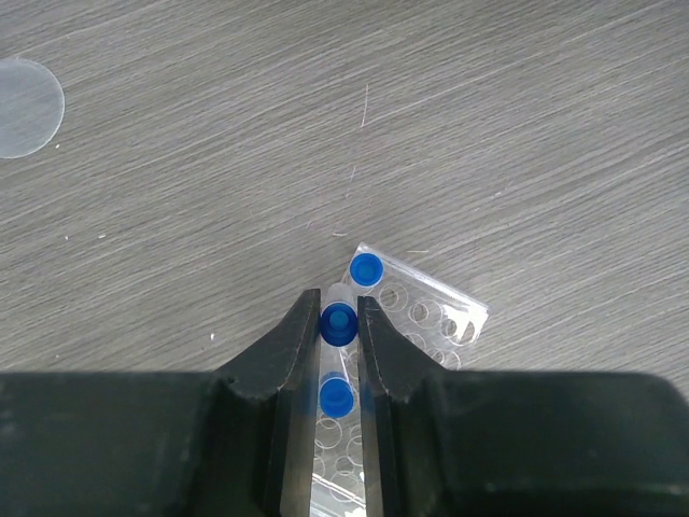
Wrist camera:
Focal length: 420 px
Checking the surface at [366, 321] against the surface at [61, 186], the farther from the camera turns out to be the surface at [61, 186].
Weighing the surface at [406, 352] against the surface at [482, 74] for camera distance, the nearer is the surface at [406, 352].
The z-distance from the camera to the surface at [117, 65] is 263 millimeters.
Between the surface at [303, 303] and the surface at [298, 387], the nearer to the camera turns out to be the surface at [298, 387].
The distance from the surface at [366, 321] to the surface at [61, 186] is 235 millimeters.
